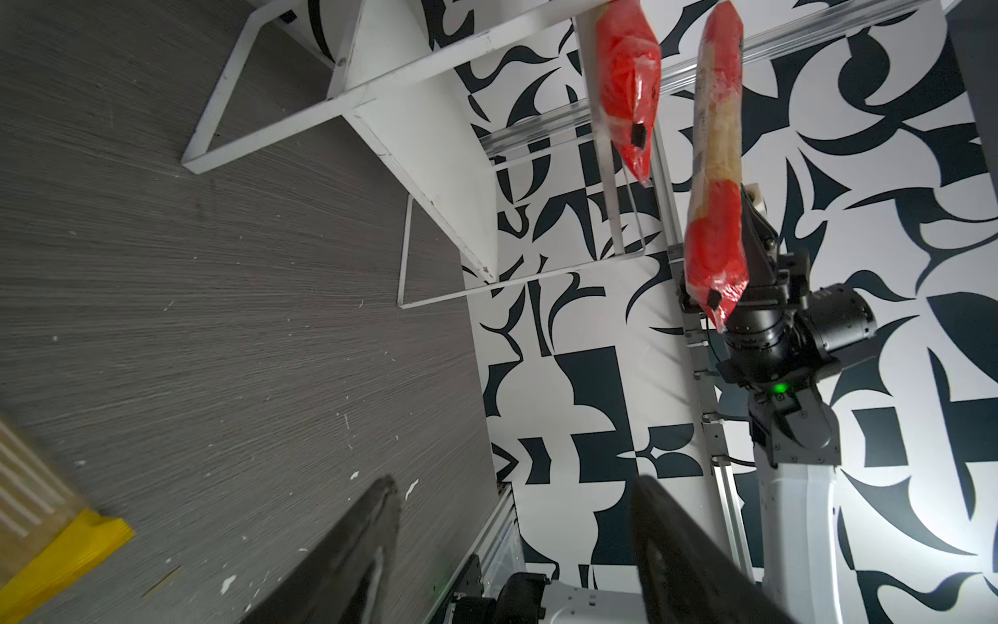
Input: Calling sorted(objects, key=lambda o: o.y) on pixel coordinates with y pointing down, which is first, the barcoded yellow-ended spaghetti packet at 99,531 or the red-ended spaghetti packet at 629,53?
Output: the red-ended spaghetti packet
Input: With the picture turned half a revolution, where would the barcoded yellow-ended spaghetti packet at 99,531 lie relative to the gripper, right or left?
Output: right
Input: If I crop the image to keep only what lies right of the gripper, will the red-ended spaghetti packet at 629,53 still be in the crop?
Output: yes
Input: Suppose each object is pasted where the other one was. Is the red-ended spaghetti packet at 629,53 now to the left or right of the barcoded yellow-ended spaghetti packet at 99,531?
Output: left
